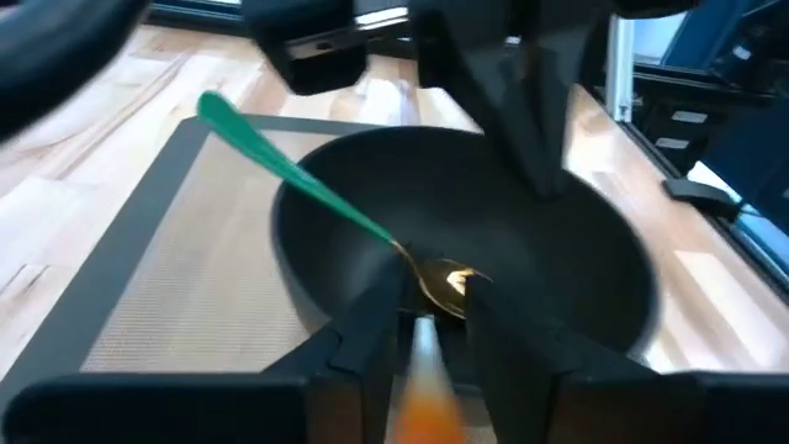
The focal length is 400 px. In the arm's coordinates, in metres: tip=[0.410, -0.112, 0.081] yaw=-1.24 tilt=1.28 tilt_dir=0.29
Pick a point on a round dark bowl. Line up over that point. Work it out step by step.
Round dark bowl: pixel (423, 176)
Going straight down, the gripper lands: below the image
Gap right in the image ~ 0.007 m
Gap up in the image ~ 0.110 m
Image right, in the arm's axes = (cos(yaw), sin(yaw)) = (cos(-1.24), sin(-1.24)) = (0.325, -0.946)
Image up, in the arm's axes = (-sin(yaw), cos(yaw)) = (0.946, 0.325)
Move = gap right * image right + gap up * image up = 0.007 * (0.325, -0.946) + 0.110 * (0.946, 0.325) = (0.106, 0.029) m
Goal = tip + move = (0.410, -0.112) + (0.106, 0.029) = (0.516, -0.083) m
Length of the move = sqrt(0.106**2 + 0.029**2) = 0.110 m
Lined up already (within 0.02 m)? 0.110 >= 0.02, so no
